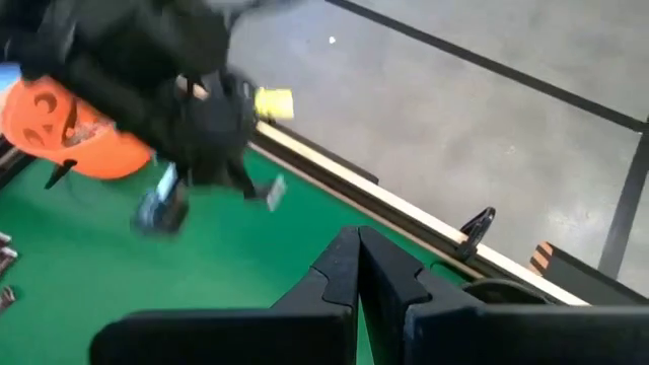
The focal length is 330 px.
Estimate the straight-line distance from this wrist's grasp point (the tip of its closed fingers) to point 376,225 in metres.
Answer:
0.416

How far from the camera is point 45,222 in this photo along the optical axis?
53.1 cm

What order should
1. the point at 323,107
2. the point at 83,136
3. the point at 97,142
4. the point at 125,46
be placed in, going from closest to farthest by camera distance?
the point at 125,46 < the point at 97,142 < the point at 83,136 < the point at 323,107

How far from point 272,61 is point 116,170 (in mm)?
1419

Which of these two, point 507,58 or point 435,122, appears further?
point 507,58

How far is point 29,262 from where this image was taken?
1.659ft

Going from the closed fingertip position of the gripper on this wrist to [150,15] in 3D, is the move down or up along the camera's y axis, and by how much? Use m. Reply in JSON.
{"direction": "up", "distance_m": 0.120}

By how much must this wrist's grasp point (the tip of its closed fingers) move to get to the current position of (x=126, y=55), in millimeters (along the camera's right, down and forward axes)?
(-144, -102, 103)

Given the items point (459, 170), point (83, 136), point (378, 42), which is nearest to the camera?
point (83, 136)

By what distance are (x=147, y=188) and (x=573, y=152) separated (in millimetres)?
1739

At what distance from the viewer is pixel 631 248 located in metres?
1.328

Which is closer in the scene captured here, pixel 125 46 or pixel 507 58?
pixel 125 46

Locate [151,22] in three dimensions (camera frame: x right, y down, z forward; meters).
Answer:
(-0.109, -0.097, 0.197)

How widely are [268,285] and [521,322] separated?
482 millimetres

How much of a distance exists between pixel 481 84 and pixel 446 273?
1493mm

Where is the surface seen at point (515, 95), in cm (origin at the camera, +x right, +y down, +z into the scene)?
(94.1, -44.2, 165.3)

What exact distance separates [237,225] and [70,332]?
0.896 feet

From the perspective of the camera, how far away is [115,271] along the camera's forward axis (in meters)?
0.496

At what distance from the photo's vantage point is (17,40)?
0.192m

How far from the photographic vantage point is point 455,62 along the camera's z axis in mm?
1750

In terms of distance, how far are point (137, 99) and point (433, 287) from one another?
10.34 inches

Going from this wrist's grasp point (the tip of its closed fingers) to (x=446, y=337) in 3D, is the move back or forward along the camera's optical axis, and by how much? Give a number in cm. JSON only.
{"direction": "back", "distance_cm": 6.4}

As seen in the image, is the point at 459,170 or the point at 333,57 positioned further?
the point at 333,57

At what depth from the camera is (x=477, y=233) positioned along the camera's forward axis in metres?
0.469

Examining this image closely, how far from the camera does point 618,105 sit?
5.276 ft

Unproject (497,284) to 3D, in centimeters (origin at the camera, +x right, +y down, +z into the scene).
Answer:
(18.0, 11.0, 35.1)

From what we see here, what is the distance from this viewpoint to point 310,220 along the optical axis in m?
0.522
